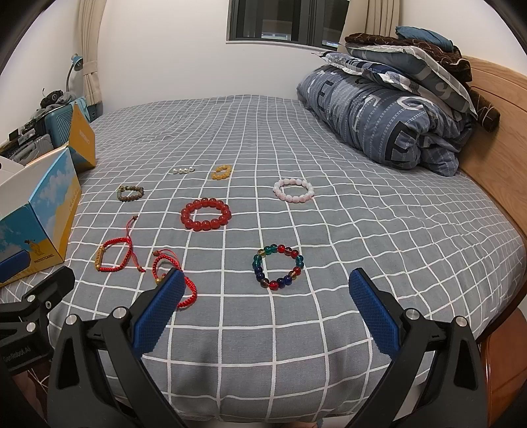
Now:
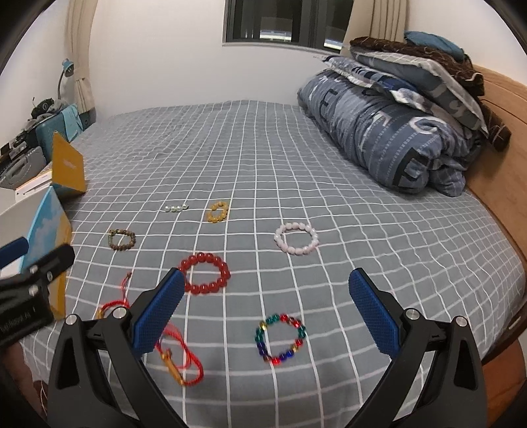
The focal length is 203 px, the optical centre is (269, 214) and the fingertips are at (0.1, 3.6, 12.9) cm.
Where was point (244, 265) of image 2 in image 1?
[245, 208]
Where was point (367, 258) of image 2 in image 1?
[361, 208]
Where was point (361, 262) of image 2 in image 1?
[355, 211]
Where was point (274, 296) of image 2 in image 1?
[272, 231]
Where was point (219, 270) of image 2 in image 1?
[221, 212]
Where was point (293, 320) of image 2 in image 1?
[290, 251]
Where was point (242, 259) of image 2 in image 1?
[243, 204]
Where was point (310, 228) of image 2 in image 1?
[306, 183]
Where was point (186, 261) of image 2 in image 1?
[190, 204]
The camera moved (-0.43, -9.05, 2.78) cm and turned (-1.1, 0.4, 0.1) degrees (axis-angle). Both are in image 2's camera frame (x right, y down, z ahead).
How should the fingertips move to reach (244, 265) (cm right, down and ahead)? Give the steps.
Match in image 1: (245, 208)
Lens distortion: small
Without the rotation = (245, 208) rotated by (1.1, -0.4, -0.1) degrees = (244, 204)
Parallax in y = 204 - 265 = -61 px
Pixels from centre = 204 - 214 = -10 px
Depth = (focal length * move down - pixels from centre * move ahead) / parallax = (203 * (-9.05) - (-10) * 2.78) / (-61) = (-1837.15 - (-27.8)) / (-61) = -1809.35 / (-61) = 29.7 cm
Right of the camera = (x - centre x) * depth / focal length = (244 - 269) * 29.7 / 203 = -3.7 cm
Down from the camera = (y - centre y) * depth / focal length = (265 - 214) * 29.7 / 203 = 7.5 cm
From the fingertips = (right, down, depth) - fingertips = (-3.7, 7.5, 29.7) - (0.1, 3.6, 12.9) = (-3.8, 3.9, 16.8) cm
If I closed now, would that point be between the fingertips? no
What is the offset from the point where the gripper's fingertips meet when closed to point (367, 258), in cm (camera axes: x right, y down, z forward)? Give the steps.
Match in image 1: (361, 208)
Lens distortion: too large to triangulate
Estimated depth ~ 30.4 cm
Right of the camera ~ 16.4 cm
Down from the camera ~ 7.4 cm
From the fingertips = (right, down, depth) - fingertips = (16.4, 7.4, 30.4) - (0.1, 3.6, 12.9) = (16.3, 3.8, 17.5) cm
If I closed now, would that point be between the fingertips? no
